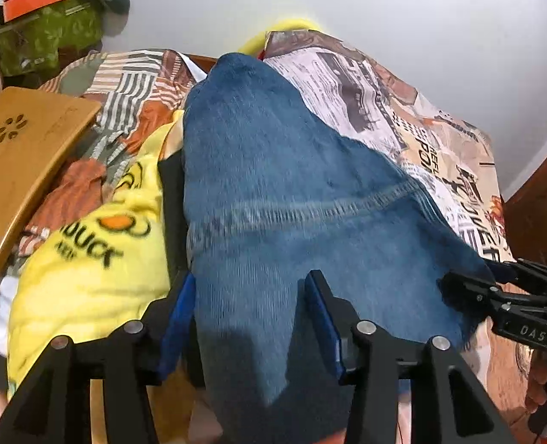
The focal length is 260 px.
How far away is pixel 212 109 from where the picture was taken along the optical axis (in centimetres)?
17.0

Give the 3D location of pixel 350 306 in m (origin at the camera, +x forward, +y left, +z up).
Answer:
(0.093, -0.029, -0.032)

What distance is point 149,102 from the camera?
51.8 cm

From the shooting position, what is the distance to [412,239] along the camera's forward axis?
0.641 ft

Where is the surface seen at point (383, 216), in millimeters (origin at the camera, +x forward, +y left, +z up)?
(201, -90, 4)

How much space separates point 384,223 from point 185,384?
0.21 m

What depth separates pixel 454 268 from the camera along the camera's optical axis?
0.580 feet

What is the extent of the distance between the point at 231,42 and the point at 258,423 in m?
1.34

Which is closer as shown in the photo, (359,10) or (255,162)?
(255,162)

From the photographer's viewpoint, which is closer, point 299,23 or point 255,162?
point 255,162

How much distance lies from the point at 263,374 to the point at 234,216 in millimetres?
77

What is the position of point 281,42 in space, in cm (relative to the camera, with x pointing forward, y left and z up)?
(40.0, -2.1, 32.7)

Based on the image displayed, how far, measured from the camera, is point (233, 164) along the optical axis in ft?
0.48

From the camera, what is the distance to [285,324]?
113 millimetres

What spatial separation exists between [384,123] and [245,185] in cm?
40.1

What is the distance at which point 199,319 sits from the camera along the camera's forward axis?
115 millimetres

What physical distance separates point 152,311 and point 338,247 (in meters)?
0.11

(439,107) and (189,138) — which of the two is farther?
(439,107)

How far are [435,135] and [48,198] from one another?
76.7cm

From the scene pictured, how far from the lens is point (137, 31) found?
0.92 metres

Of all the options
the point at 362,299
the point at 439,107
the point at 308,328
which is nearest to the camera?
the point at 308,328

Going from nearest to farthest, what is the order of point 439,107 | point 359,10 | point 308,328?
point 308,328
point 359,10
point 439,107

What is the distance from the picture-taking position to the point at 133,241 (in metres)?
0.20
